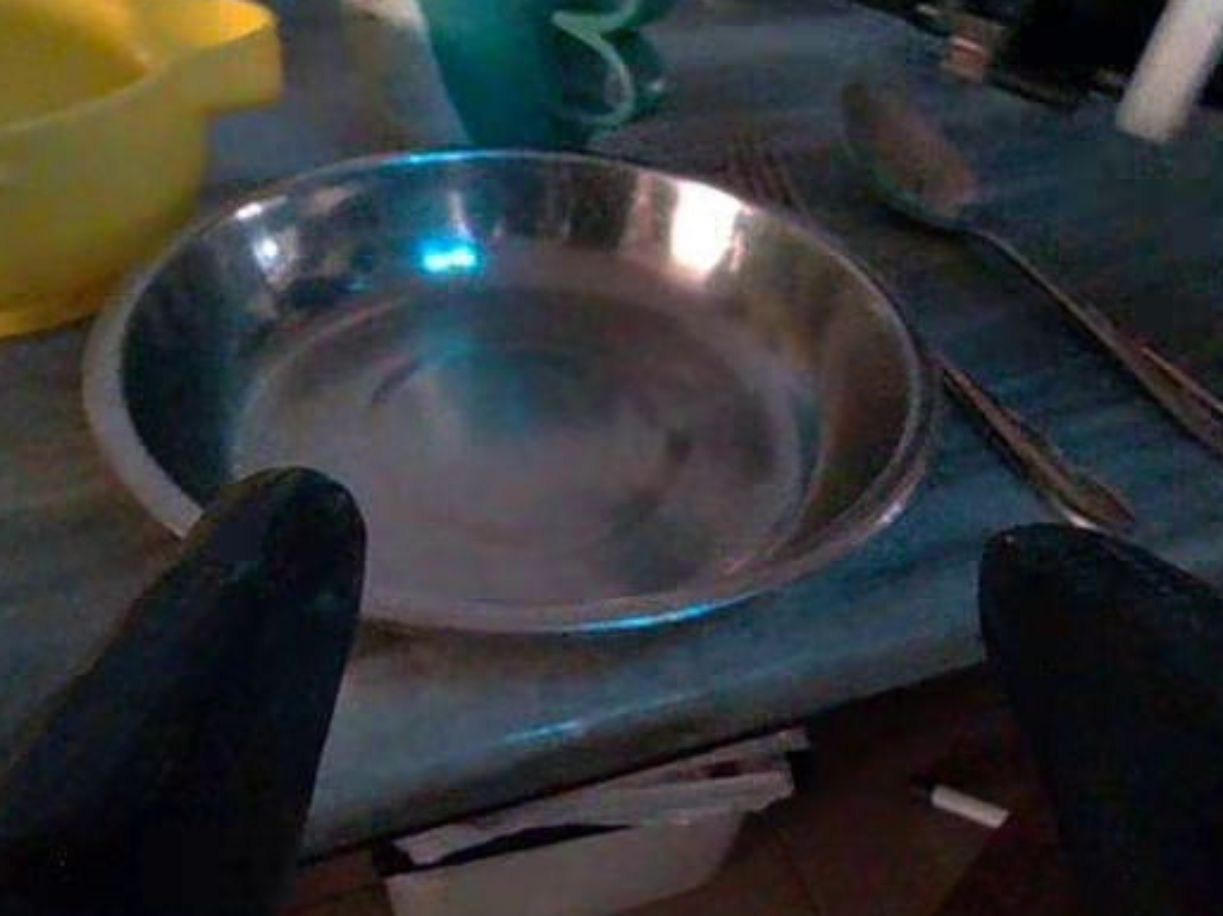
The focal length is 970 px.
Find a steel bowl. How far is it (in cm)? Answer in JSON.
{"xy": [609, 399], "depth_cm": 22.0}
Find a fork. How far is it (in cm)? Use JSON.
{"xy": [1085, 502], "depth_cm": 20.6}
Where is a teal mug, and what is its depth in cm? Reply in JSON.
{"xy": [513, 13], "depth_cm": 24.2}
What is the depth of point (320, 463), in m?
0.195
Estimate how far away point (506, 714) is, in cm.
15.8
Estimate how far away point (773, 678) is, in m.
0.170
